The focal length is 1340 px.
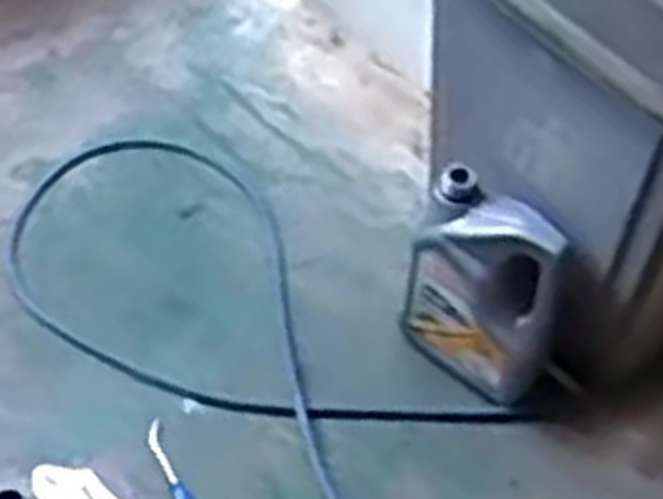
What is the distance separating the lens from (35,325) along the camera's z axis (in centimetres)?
178.9

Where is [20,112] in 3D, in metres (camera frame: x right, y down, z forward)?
(-0.480, -0.210, 2.083)

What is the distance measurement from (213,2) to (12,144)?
0.462m

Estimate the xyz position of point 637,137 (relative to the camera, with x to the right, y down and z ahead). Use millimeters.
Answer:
(302, -110, 1342)

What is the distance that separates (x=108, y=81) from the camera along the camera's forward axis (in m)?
2.166

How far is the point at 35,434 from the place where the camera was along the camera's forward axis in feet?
5.537

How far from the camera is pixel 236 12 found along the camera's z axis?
7.480 feet

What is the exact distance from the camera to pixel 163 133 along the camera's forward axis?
2.053 metres

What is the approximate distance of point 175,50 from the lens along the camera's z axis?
87.54 inches

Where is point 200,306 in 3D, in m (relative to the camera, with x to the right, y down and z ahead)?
(-0.178, 0.077, 1.817)

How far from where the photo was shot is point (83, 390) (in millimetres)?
1733

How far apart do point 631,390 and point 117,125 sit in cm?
88.3

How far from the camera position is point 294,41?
2206 millimetres

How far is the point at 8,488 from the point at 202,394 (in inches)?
10.74

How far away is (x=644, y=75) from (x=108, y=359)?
2.672 ft

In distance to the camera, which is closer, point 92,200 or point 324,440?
point 324,440

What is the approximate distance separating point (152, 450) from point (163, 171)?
488 millimetres

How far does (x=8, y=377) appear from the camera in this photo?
1.734 meters

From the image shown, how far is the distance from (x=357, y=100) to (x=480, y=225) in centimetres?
54.5

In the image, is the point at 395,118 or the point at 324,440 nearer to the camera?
the point at 324,440
